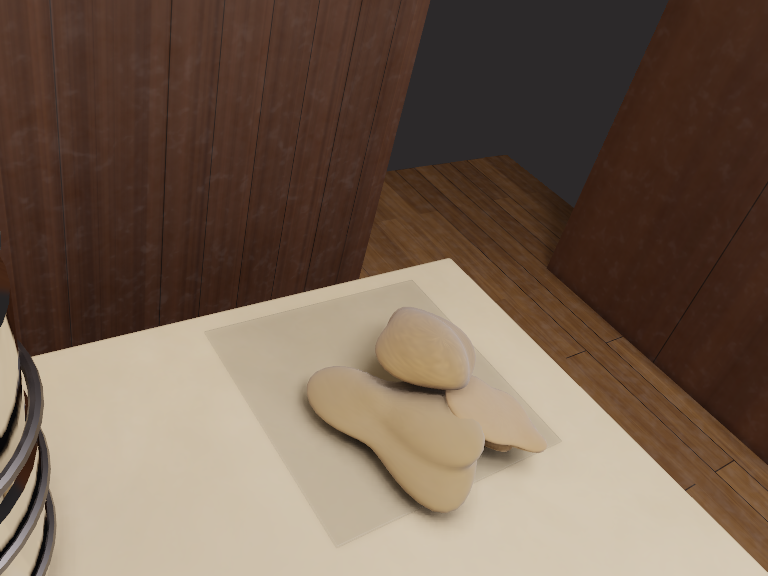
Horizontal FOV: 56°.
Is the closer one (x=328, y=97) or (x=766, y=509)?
(x=328, y=97)

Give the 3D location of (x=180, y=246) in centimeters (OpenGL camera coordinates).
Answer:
(-54.8, 11.2, -193.5)

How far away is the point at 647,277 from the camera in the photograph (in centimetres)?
280.8

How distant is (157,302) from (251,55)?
745mm

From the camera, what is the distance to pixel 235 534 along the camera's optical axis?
3.471 feet

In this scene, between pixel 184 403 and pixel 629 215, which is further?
pixel 629 215

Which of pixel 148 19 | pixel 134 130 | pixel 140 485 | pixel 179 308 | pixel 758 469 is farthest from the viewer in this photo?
pixel 758 469

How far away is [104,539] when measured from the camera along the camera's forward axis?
3.308 feet

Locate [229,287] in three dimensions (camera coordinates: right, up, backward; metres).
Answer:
(-0.459, 0.001, -2.136)

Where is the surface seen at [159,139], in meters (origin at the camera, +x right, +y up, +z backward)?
(-0.530, 0.351, -1.697)

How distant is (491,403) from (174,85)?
100.9 centimetres

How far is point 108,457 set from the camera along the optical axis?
3.643 ft

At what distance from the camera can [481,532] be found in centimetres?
115.5

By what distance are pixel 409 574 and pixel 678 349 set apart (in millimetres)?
2022

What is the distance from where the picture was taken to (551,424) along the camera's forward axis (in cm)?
137.9

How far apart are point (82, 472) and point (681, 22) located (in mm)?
2365

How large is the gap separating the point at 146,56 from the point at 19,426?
40.40 inches

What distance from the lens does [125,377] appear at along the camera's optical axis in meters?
1.238

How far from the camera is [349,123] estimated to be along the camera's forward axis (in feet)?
6.540

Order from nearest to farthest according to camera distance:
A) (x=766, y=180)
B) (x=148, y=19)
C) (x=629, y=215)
(x=148, y=19), (x=766, y=180), (x=629, y=215)

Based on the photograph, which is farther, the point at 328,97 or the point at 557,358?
the point at 557,358

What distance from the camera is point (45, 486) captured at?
848mm

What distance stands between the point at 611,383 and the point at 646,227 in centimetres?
61.5
